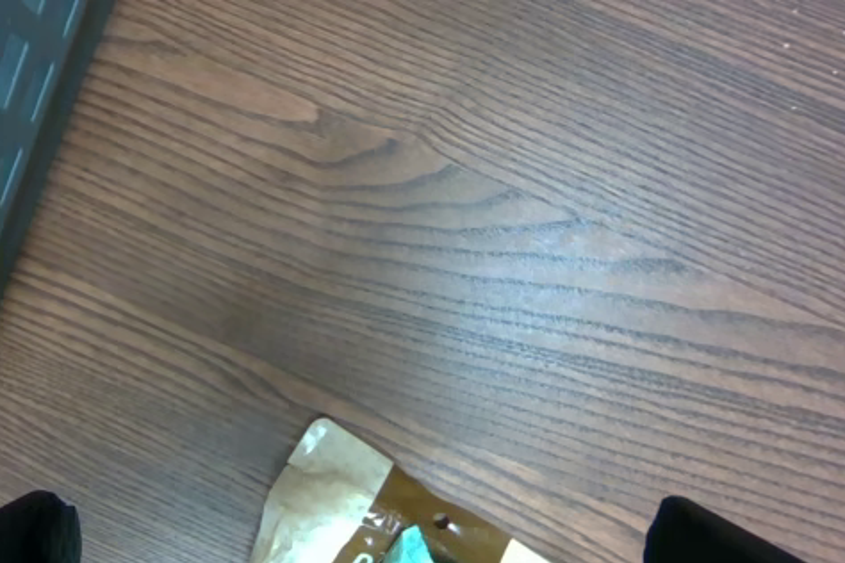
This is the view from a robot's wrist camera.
> How much space is there between your fingertips and the beige pouch (cm)? Just the number.
17.9
